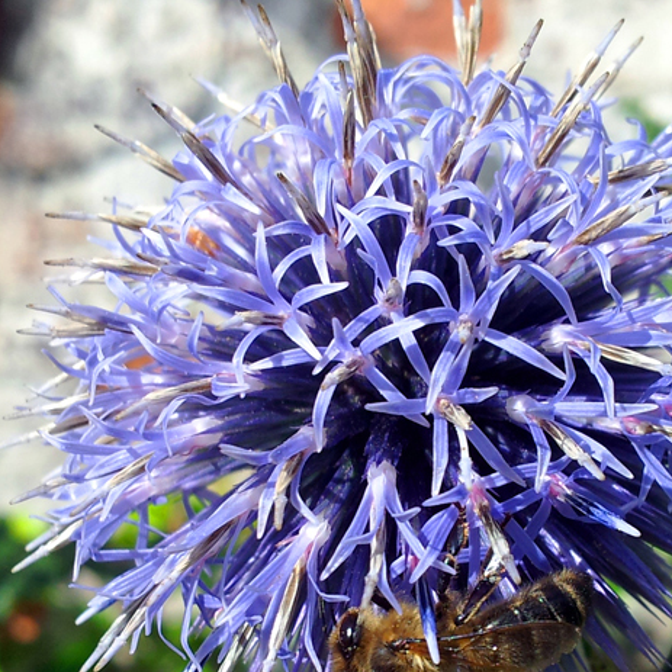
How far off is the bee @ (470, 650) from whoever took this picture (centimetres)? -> 6.9
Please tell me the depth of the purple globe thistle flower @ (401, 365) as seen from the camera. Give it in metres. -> 0.073
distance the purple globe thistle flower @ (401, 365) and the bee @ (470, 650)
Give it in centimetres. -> 1.6
